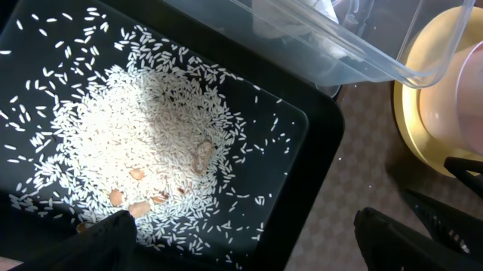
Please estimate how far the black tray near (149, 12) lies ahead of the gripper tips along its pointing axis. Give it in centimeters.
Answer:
~13.3 centimeters
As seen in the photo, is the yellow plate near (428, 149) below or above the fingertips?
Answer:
above
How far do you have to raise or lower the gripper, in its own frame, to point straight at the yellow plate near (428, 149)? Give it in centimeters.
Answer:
6.1 centimeters down
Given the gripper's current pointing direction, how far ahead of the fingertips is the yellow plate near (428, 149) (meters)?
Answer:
~0.167 meters
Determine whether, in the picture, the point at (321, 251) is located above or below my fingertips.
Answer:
below
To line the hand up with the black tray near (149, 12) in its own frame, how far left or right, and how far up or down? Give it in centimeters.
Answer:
6.9 centimeters left, then 7.5 centimeters up
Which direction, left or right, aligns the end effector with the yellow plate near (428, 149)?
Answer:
right
